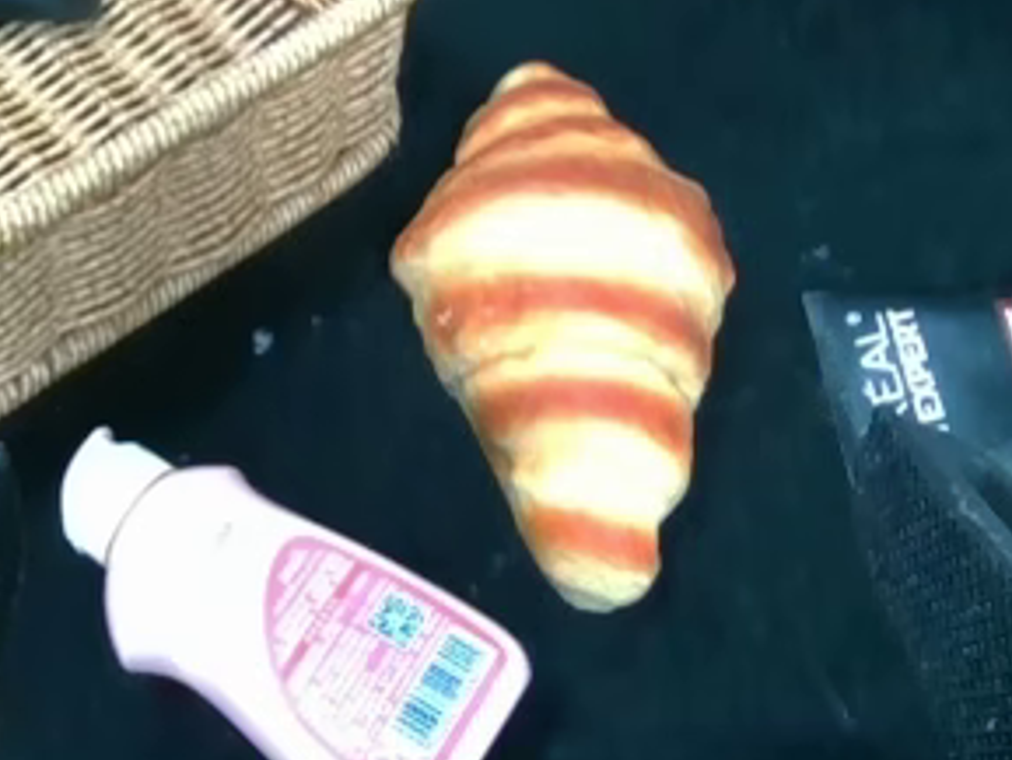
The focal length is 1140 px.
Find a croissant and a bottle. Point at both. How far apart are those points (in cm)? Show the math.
Croissant: pixel (558, 257), depth ≈ 26.5 cm
Bottle: pixel (348, 663), depth ≈ 24.0 cm
Gap in the image plane ≈ 10.4 cm
Depth gap = 26.5 - 24.0 = 2.5 cm
Total distance = √(gap in the image plane² + depth gap²) = √(10.4² + 2.5²) = 10.7 cm
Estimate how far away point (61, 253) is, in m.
0.252
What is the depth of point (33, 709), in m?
0.262
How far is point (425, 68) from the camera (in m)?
0.339
